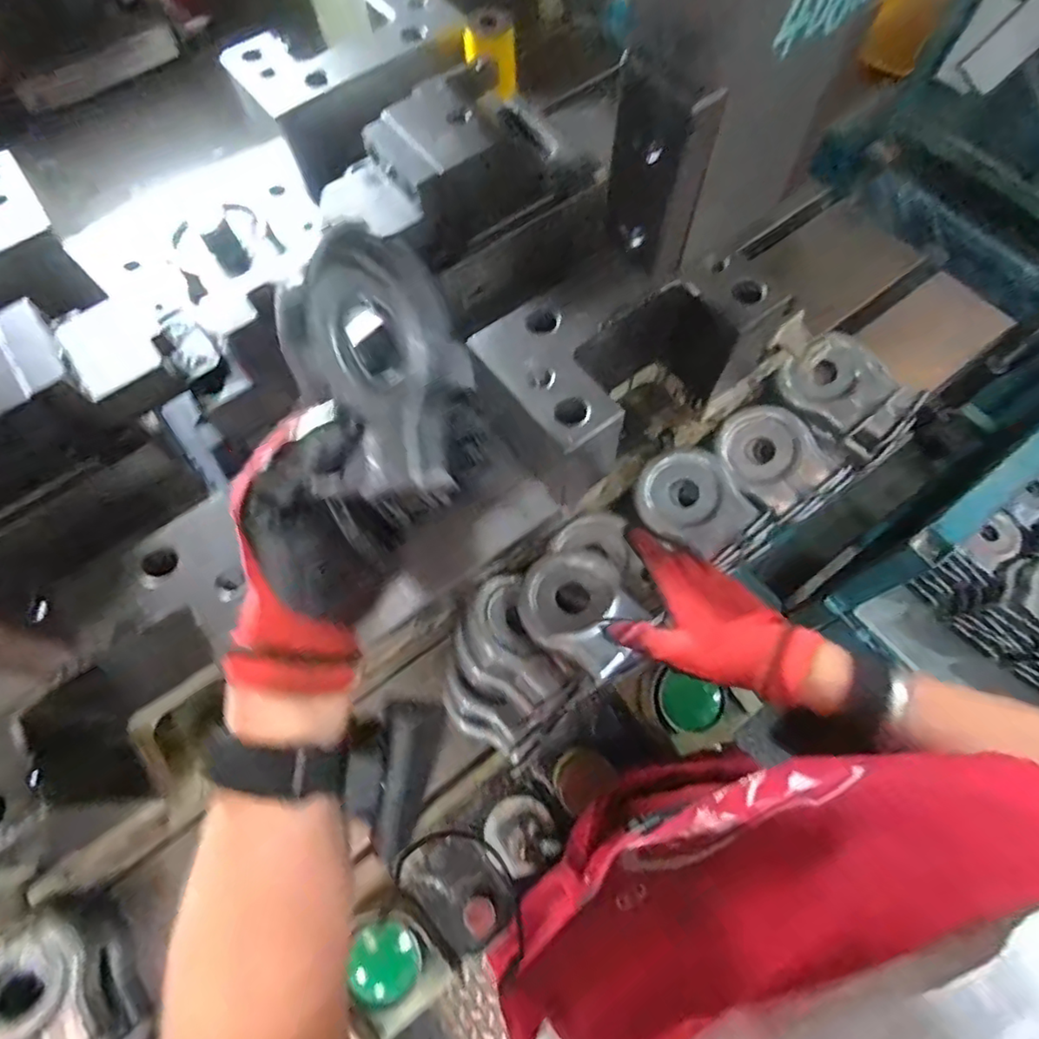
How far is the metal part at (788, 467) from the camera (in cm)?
63.9
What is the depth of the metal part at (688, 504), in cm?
60.8
